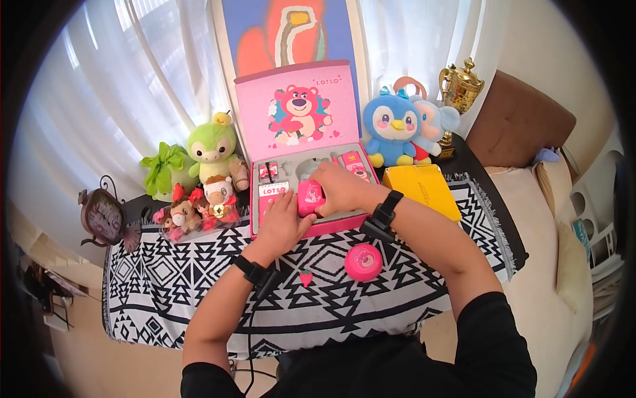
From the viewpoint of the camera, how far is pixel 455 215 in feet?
1.376

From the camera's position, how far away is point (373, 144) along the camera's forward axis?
0.529m

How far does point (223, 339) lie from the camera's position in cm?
28.5

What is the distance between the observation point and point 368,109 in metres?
0.485

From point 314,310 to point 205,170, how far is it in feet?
1.546

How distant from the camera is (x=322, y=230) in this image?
19.62 inches

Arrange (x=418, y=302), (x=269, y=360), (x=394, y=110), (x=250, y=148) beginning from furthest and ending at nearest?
1. (x=269, y=360)
2. (x=250, y=148)
3. (x=394, y=110)
4. (x=418, y=302)

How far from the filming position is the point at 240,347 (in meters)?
0.373

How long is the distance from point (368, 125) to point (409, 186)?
0.641 feet

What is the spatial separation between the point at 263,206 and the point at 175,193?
0.264 m

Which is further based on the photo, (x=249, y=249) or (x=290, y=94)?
(x=290, y=94)

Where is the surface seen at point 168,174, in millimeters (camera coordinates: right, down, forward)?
(-419, -92, 452)

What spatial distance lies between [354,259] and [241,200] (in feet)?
1.163

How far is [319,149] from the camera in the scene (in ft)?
1.834

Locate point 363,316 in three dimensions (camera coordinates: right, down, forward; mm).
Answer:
(98, 234, 386)

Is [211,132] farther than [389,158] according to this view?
No

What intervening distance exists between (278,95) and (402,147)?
1.204 feet

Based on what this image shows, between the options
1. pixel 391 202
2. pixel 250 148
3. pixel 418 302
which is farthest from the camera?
pixel 250 148

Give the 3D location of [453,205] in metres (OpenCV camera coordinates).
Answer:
(0.343, -0.007, 0.436)

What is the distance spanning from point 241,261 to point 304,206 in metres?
0.171

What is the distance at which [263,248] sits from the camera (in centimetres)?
35.6

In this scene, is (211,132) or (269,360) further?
(269,360)

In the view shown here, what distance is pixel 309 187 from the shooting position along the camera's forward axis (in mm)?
444
